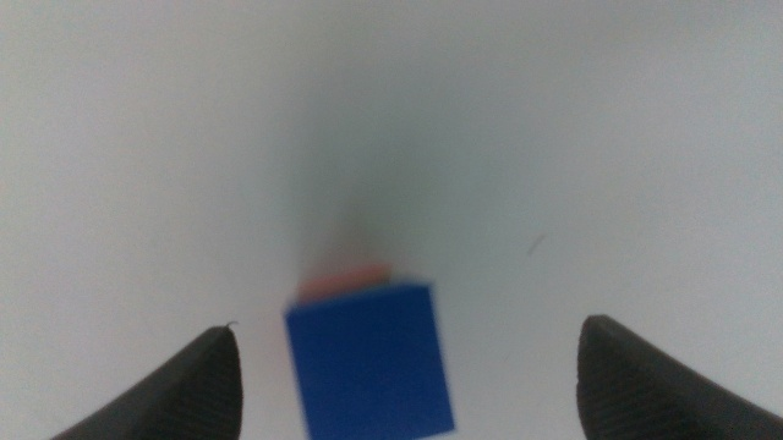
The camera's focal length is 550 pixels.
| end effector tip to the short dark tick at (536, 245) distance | 243 millimeters. |
